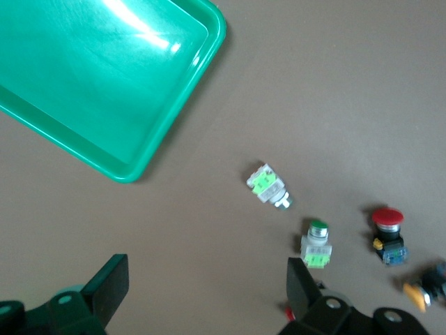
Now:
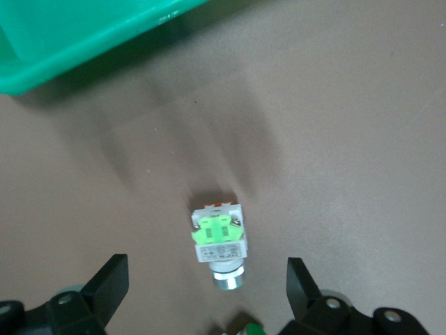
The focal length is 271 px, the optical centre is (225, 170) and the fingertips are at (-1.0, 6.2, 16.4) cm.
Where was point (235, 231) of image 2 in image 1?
[271, 176]
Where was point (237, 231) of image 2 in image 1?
[272, 176]
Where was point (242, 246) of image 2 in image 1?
[279, 181]
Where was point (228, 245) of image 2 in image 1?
[272, 185]
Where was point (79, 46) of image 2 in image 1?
[153, 141]
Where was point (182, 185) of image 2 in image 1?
[232, 173]
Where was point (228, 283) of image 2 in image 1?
[284, 204]
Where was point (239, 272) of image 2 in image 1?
[286, 195]
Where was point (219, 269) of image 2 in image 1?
[275, 199]
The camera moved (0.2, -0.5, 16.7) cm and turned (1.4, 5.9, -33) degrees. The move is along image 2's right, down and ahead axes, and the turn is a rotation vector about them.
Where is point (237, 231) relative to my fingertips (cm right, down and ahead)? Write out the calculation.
Match in image 1: (272, 176)
Lens distortion: small
Without the rotation = (272, 176) rotated by (-1.4, -5.9, 33) degrees = (233, 199)
Shift in y = 199 - 231 = -32 px
Pixels from centre = 199 - 170 = 29 px
Depth = (focal length × move down - pixels from centre × move ahead) / shift = (271 × (-0.5) - 29 × 16.7) / (-32) = (-135.5 - 484.3) / (-32) = -619.8 / (-32) = 19.4 cm
Right of the camera = (x - centre x) × depth / focal length = (237 - 225) × 19.4 / 271 = 0.9 cm
Down from the camera = (y - centre y) × depth / focal length = (231 - 170) × 19.4 / 271 = 4.4 cm
Offset = (right, down, depth) - fingertips = (0.9, 4.4, 19.4) - (-1.0, 6.2, 16.4) = (1.9, -1.8, 3.0) cm
Is that point where the fingertips would close? no
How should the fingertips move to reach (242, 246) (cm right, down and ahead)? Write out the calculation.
Match in image 1: (279, 181)
Lens distortion: small
Without the rotation = (279, 181) rotated by (-1.4, -5.9, 33) degrees = (236, 207)
Shift in y = 207 - 246 = -39 px
Pixels from centre = 207 - 170 = 37 px
Depth = (focal length × move down - pixels from centre × move ahead) / shift = (271 × (-0.5) - 37 × 16.7) / (-39) = (-135.5 - 617.9) / (-39) = -753.4 / (-39) = 19.3 cm
Right of the camera = (x - centre x) × depth / focal length = (242 - 225) × 19.3 / 271 = 1.2 cm
Down from the camera = (y - centre y) × depth / focal length = (246 - 170) × 19.3 / 271 = 5.4 cm
Offset = (right, down, depth) - fingertips = (1.2, 5.4, 19.3) - (-1.0, 6.2, 16.4) = (2.2, -0.8, 2.9) cm
Is that point where the fingertips would close? no
